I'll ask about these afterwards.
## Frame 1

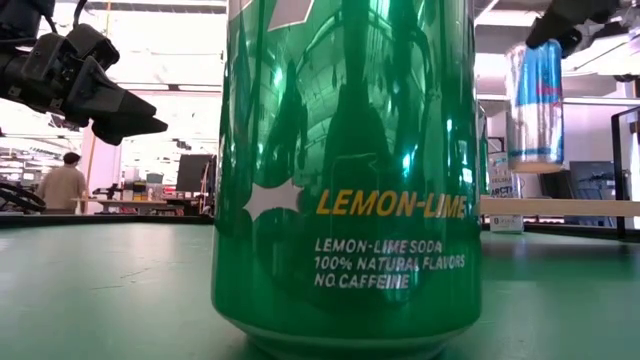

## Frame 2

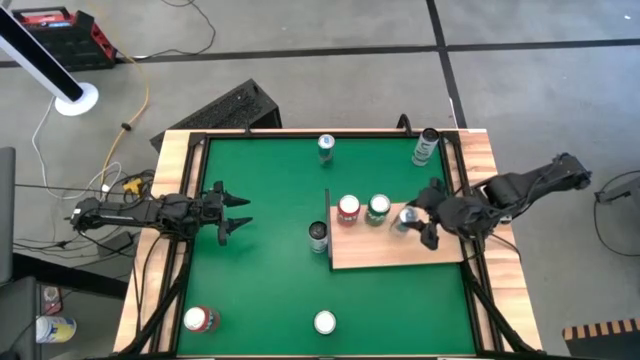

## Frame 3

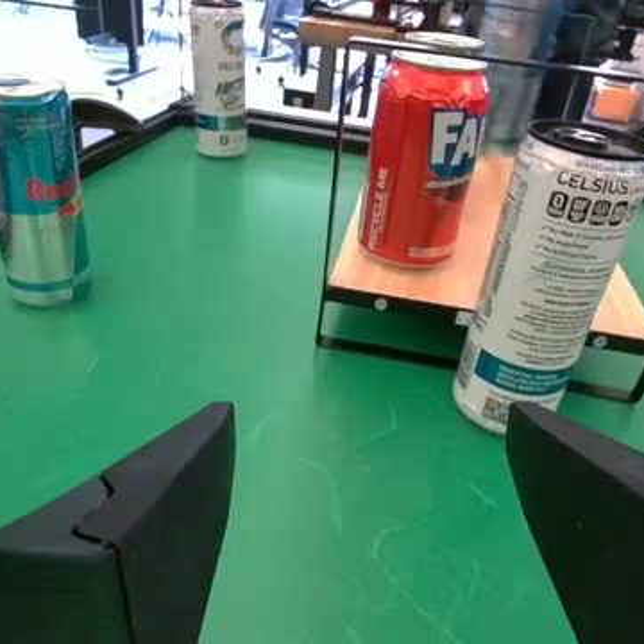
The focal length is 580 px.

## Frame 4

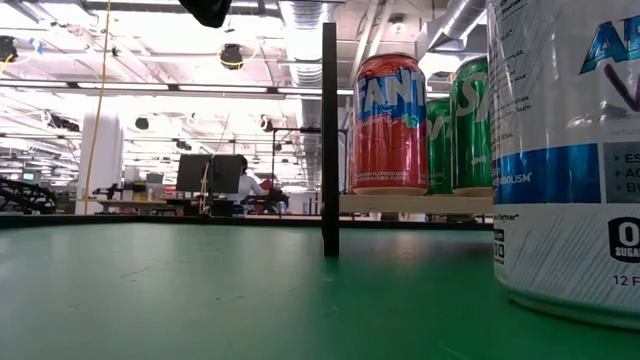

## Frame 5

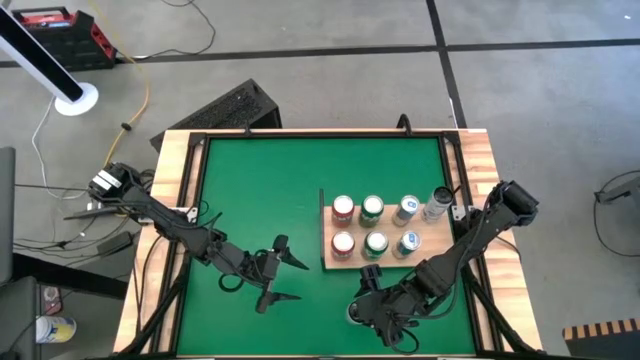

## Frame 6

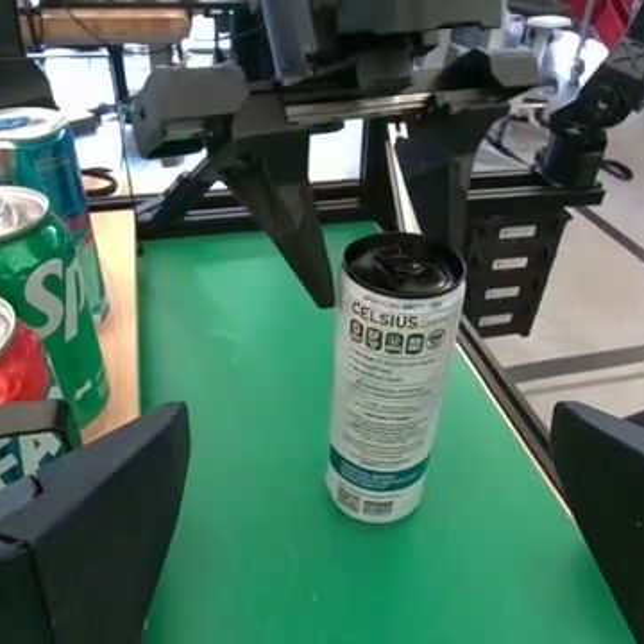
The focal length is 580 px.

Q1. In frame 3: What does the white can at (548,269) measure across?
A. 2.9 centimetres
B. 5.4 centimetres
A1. B. 5.4 centimetres

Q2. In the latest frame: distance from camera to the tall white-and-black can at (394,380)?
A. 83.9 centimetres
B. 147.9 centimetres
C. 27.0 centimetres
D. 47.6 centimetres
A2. C. 27.0 centimetres

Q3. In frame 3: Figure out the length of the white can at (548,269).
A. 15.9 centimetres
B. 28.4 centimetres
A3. A. 15.9 centimetres

